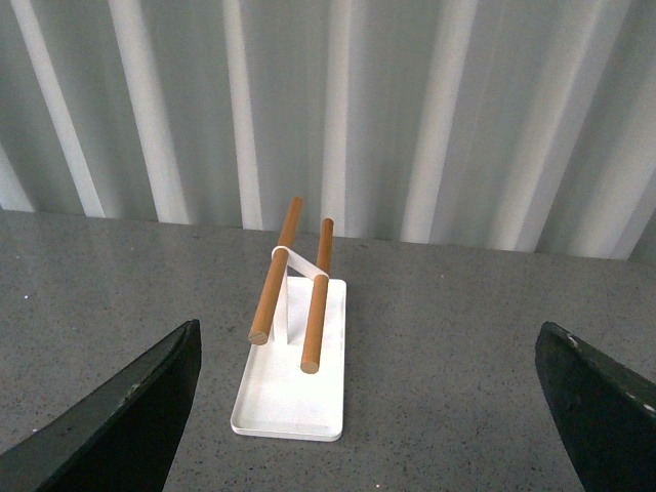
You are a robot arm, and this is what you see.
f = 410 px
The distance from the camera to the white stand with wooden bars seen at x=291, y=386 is 0.433 m.
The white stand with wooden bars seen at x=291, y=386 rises 0.141 m from the table.
